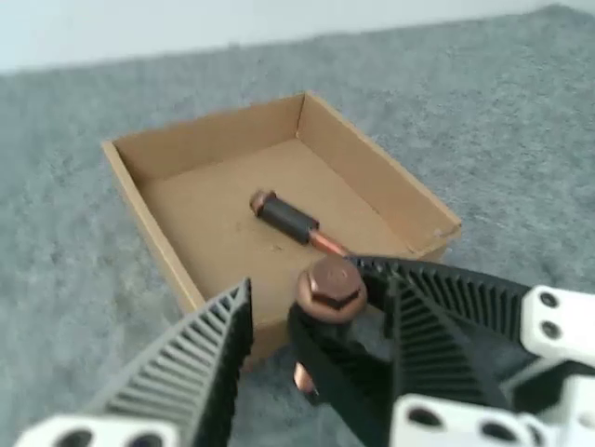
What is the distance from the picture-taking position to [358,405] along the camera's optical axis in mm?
95

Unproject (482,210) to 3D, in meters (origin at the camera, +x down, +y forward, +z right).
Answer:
(-0.009, 0.267, 0.117)

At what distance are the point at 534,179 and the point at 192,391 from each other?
0.926ft

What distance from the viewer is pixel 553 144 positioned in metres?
0.316

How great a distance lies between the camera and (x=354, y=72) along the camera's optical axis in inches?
14.01

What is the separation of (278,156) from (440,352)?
0.211 m

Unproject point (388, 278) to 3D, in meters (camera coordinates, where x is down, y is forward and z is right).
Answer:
(0.016, 0.123, 0.026)

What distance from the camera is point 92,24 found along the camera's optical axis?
35.4 centimetres

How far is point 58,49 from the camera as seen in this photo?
0.337 metres

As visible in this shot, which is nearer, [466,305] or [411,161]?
[466,305]

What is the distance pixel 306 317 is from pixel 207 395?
4.1cm

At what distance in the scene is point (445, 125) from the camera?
0.319 meters

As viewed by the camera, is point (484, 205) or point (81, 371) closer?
point (81, 371)

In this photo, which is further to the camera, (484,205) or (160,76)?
(160,76)

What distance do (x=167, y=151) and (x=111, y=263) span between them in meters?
0.075

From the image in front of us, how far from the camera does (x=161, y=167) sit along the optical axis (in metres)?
0.256

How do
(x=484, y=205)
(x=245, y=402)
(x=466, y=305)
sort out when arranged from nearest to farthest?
(x=466, y=305), (x=245, y=402), (x=484, y=205)

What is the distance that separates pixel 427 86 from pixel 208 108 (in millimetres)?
181

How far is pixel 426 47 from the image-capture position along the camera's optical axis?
391 millimetres

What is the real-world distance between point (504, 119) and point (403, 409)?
316 millimetres

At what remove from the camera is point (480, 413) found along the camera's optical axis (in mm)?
72

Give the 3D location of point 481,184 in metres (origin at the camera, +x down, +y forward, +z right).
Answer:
(-0.027, 0.281, 0.122)

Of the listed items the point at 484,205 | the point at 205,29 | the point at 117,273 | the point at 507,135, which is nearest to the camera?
the point at 117,273
